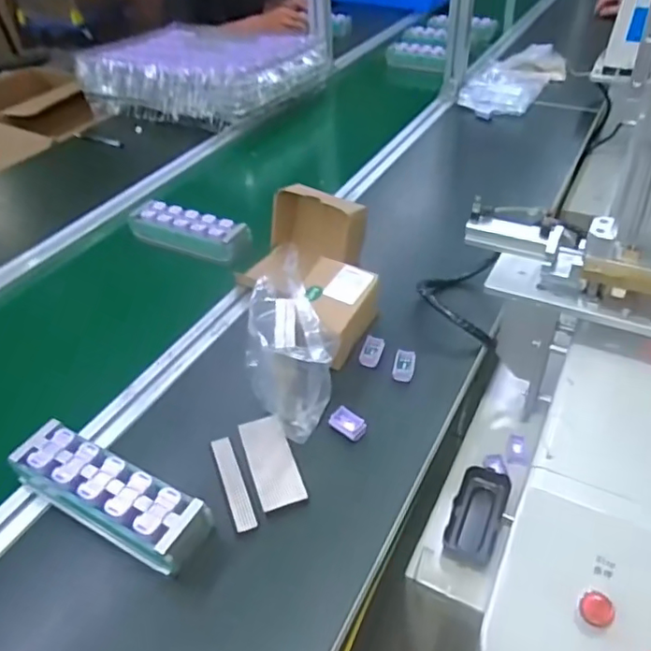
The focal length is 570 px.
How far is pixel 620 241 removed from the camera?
55.2 centimetres

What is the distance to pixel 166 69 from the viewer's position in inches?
45.73

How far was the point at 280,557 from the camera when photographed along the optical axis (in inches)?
19.31

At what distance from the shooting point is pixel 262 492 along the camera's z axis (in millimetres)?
530

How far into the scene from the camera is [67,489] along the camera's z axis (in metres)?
0.50

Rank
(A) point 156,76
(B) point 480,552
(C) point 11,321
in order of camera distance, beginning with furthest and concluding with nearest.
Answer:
(A) point 156,76 > (C) point 11,321 > (B) point 480,552

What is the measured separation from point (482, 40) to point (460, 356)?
4.208ft

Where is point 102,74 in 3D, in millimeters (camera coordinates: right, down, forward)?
(-486, -547, 1232)

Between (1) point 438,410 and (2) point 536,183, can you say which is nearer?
(1) point 438,410

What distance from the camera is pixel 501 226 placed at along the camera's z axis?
606 mm

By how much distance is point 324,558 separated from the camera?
48.6 centimetres

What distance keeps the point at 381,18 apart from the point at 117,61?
1001 millimetres

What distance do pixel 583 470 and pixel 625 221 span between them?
241 millimetres

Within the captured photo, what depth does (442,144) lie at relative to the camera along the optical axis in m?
1.20

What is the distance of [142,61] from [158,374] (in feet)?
2.80

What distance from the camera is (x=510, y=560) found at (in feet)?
1.55

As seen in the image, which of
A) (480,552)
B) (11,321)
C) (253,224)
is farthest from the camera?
(253,224)

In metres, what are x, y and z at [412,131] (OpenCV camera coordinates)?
(0.181, -0.402, 1.172)

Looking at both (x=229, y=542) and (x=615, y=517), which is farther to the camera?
(x=229, y=542)

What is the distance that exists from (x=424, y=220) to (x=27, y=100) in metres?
1.95

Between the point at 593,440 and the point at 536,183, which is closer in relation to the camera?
the point at 593,440

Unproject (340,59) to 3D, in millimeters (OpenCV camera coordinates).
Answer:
(38, -655, 1393)

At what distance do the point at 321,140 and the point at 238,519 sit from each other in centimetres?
113.6
